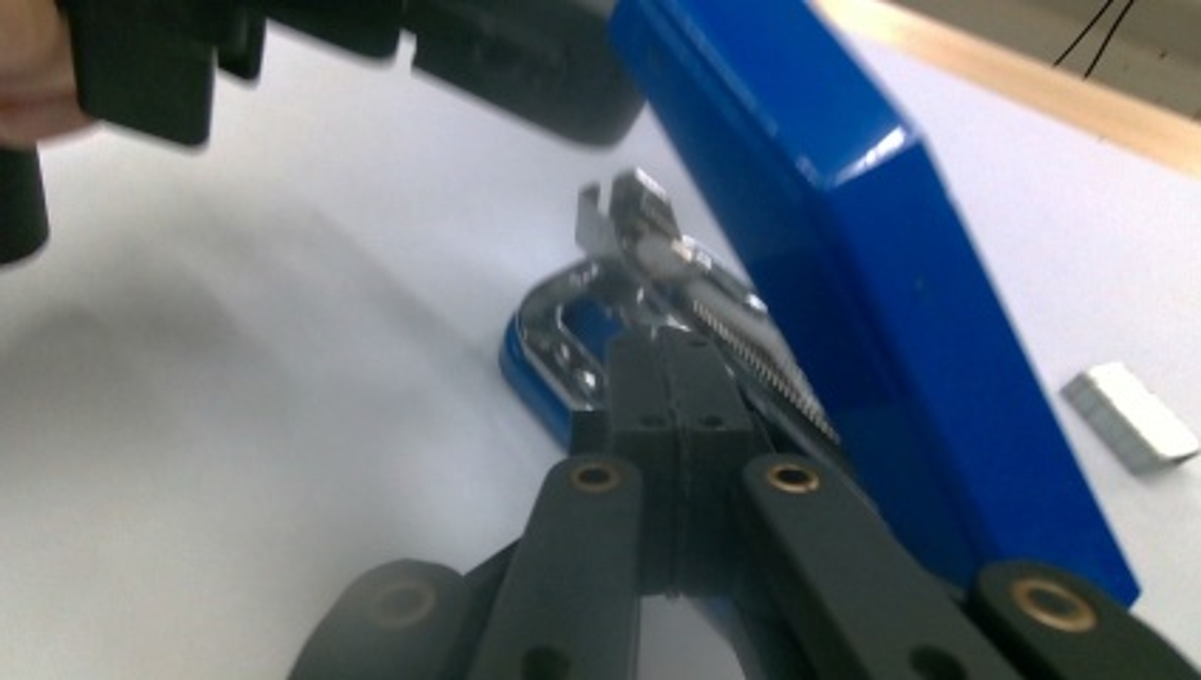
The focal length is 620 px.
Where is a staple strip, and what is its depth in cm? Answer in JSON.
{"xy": [1134, 415], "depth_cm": 13.7}
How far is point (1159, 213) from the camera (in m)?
0.20
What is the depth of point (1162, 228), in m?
0.19
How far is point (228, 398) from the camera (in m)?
0.14
